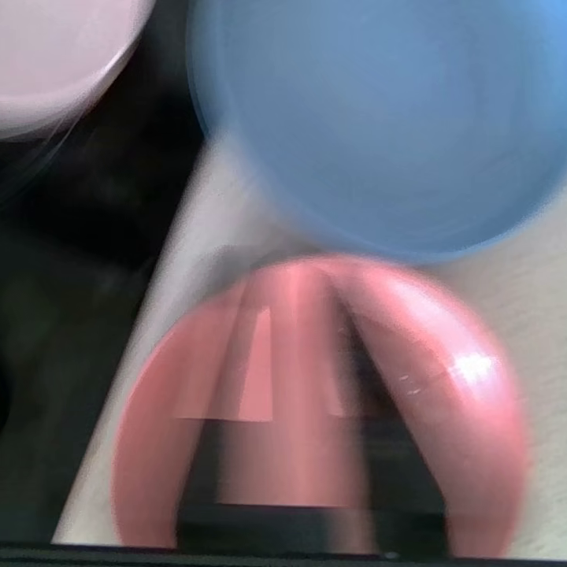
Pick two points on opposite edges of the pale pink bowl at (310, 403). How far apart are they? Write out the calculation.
Physical size ≈ 20.1 cm
Endpoints: (130, 397), (520, 410)
Size in pixels = √((520 - 130)² + (410 - 397)²) = 390 px
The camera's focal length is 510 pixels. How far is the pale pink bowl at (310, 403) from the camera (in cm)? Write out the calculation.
Depth = focal length · physical size / size in pixels = 510 · 20.1 / 390 = 26.3 cm
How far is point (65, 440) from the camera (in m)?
0.25
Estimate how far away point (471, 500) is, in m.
0.27
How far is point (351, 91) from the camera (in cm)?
27.6
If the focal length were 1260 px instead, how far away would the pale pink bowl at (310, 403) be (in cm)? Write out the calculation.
Depth = focal length · physical size / size in pixels = 1260 · 20.1 / 390 = 64.9 cm
